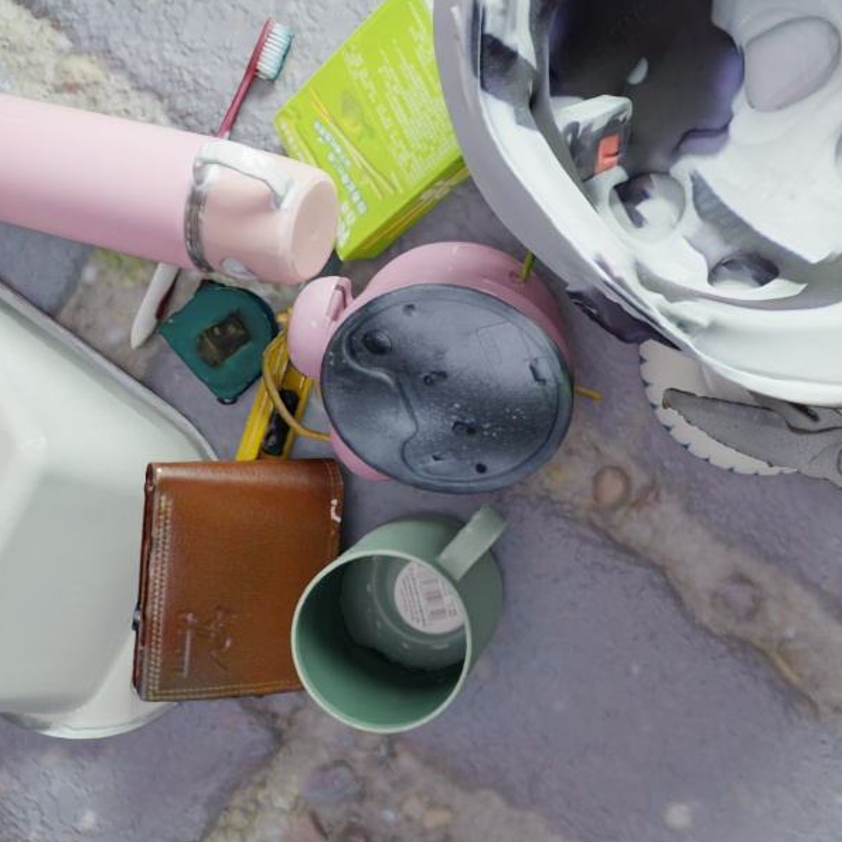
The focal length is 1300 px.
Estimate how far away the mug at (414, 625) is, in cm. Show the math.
Edges: (401, 517), (401, 732)
Physical size ~ 10.2 cm
Size in the image = 732 - 517 = 215 px
Distance from the camera = focal length * physical size / size in the image = 1300 * 10.2 / 215 = 61.7 cm
